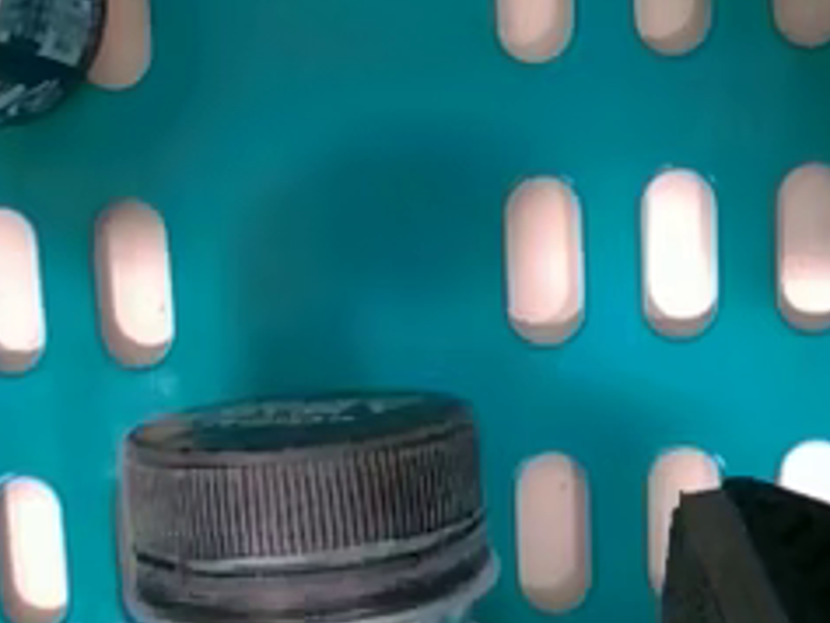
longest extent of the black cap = 1.5 inches
